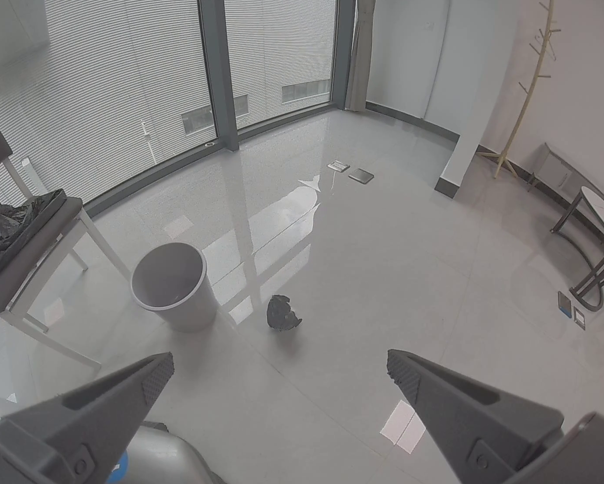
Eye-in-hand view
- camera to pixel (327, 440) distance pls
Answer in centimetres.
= 49.7
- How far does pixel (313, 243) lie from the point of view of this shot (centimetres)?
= 97.3
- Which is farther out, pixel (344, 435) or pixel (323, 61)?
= pixel (323, 61)
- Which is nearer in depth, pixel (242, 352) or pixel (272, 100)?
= pixel (242, 352)
